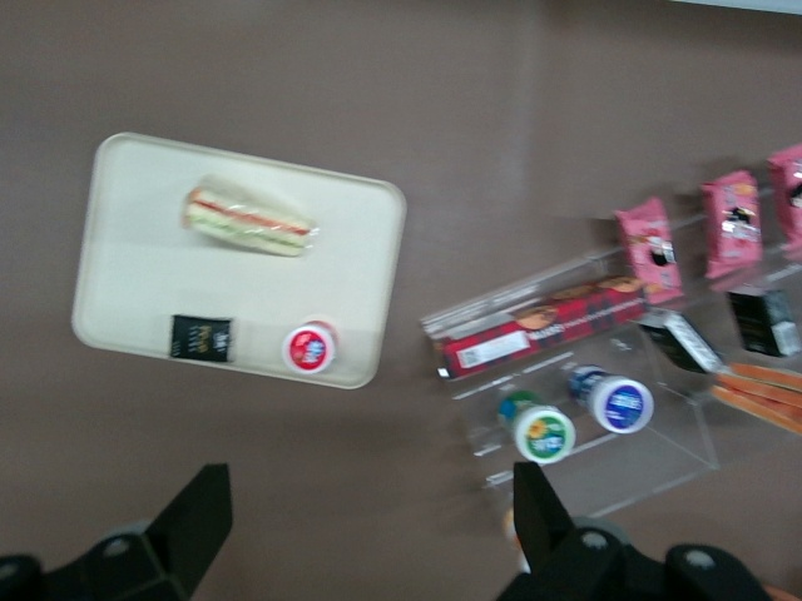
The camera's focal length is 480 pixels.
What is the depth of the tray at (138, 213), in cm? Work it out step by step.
Physical span: about 38.6 cm
Edges: (84, 236), (391, 287)
Span in the image = sqrt((391 - 84)^2 + (287 - 236)^2) = 311 px
Depth = focal length * physical span / span in the image = 480 * 38.6 / 311 = 59.6 cm
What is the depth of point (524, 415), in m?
0.47
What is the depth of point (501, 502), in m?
0.64
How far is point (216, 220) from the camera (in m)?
0.51
